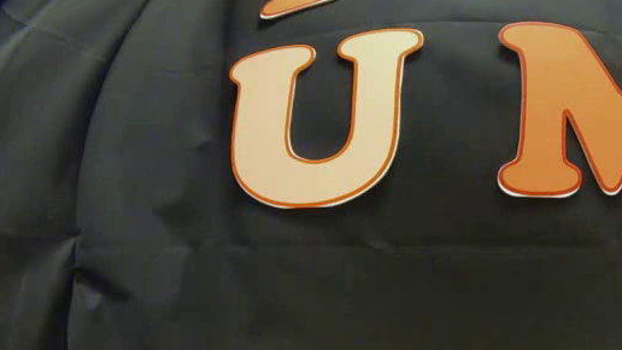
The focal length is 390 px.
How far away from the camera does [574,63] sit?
1.575 feet

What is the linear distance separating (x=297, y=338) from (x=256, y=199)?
0.878ft

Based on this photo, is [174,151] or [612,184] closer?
[612,184]

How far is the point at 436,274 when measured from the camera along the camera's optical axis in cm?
52.0

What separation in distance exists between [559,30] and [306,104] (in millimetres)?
424

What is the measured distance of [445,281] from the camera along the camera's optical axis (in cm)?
51.4

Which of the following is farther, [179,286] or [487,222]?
[179,286]

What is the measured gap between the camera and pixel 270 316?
2.028 feet

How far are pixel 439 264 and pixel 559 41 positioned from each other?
0.450 metres

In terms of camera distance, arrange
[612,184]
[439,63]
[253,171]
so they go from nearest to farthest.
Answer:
1. [612,184]
2. [439,63]
3. [253,171]

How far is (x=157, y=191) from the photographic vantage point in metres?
0.699

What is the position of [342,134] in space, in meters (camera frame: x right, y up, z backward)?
(0.046, 0.070, -0.600)

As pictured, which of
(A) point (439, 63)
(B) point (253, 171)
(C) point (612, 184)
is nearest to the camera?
(C) point (612, 184)

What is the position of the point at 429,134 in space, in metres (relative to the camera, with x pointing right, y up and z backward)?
(0.168, 0.070, -0.546)

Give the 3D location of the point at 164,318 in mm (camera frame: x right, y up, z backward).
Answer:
(-311, -277, -682)

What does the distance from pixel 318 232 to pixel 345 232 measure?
43mm

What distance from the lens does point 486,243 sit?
1.633 ft

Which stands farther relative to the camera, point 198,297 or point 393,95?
point 198,297

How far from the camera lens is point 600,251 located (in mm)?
432

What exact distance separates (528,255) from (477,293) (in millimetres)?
101

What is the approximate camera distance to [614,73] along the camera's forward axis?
17.96 inches

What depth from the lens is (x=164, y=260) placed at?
0.690m

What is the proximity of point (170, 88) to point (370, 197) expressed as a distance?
48.2 cm
